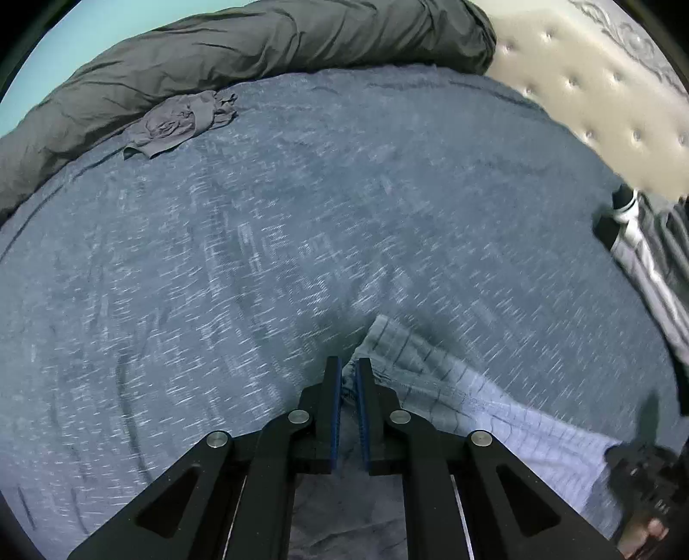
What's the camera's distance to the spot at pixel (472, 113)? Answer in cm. 35.1
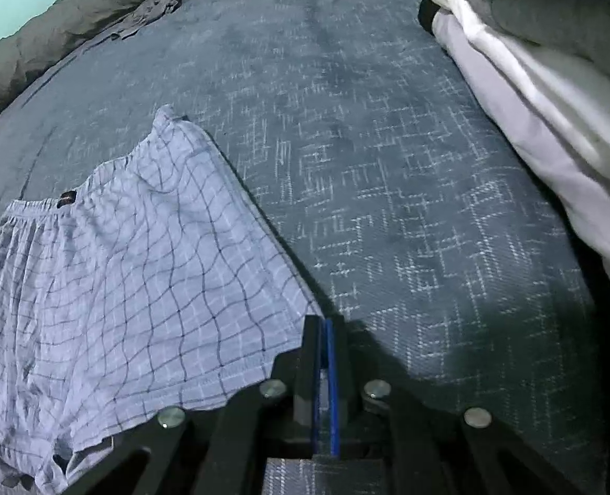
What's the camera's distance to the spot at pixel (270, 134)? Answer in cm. 20.7
